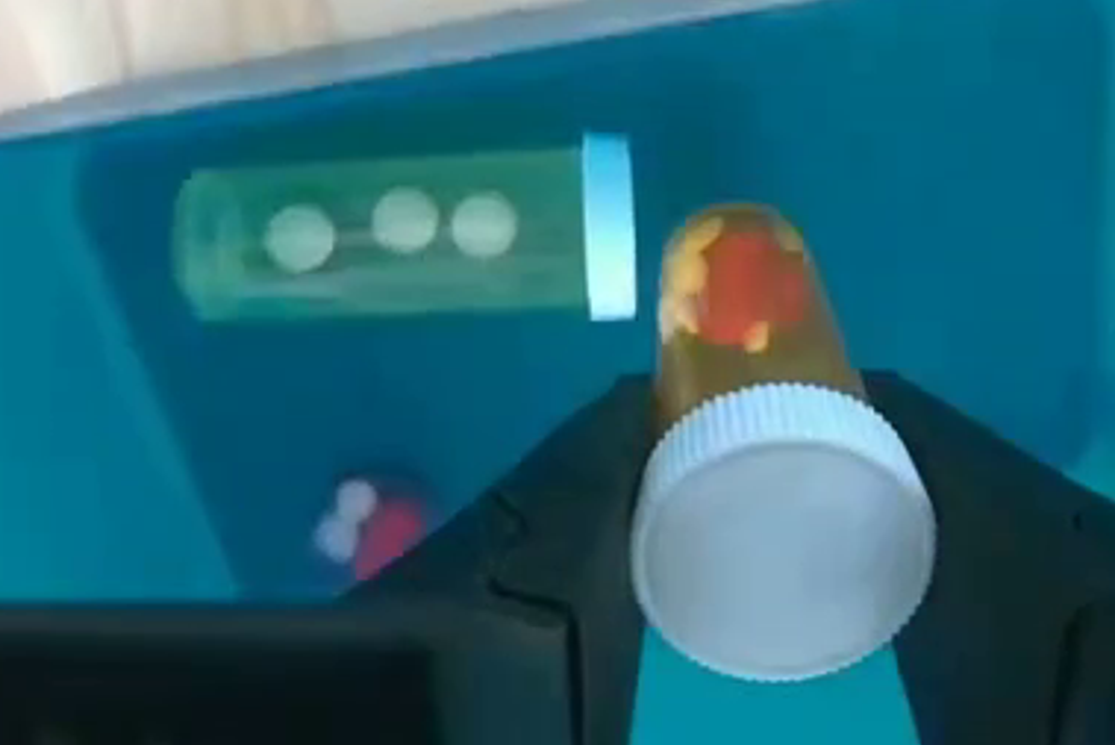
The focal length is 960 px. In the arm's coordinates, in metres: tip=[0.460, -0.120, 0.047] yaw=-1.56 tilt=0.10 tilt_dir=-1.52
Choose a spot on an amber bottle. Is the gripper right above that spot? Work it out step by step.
Amber bottle: at (742, 301)
Going straight down, the gripper lands at: (762, 407)
Gap right in the picture ≈ -0.005 m
Gap up in the picture ≈ 0.017 m
Picture right, in the arm's axes = (cos(yaw), sin(yaw)) = (cos(-1.56), sin(-1.56)) = (0.011, -1.000)
Picture up, in the arm's axes = (-sin(yaw), cos(yaw)) = (1.000, 0.011)
Move = gap right · picture right + gap up · picture up = -0.005 · (0.011, -1.000) + 0.017 · (1.000, 0.011) = (0.017, 0.005) m
Goal = tip + move = (0.460, -0.120) + (0.017, 0.005) = (0.477, -0.115) m
Distance to move = √(0.017² + 0.005²) = 0.018 m
Lined up (within 0.02 m)? 0.018 < 0.02, so yes
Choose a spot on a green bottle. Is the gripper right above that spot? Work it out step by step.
Green bottle: at (407, 234)
Going straight down, the gripper lands at: (762, 407)
Gap right in the picture ≈ -0.046 m
Gap up in the picture ≈ 0.007 m
Picture right, in the arm's axes = (cos(yaw), sin(yaw)) = (cos(-1.56), sin(-1.56)) = (0.011, -1.000)
Picture up, in the arm's axes = (-sin(yaw), cos(yaw)) = (1.000, 0.011)
Move = gap right · picture right + gap up · picture up = -0.046 · (0.011, -1.000) + 0.007 · (1.000, 0.011) = (0.006, 0.046) m
Goal = tip + move = (0.460, -0.120) + (0.006, 0.046) = (0.466, -0.074) m
Distance to move = √(0.006² + 0.046²) = 0.046 m
Lined up (within 0.02 m)? 0.046 ≥ 0.02, so no
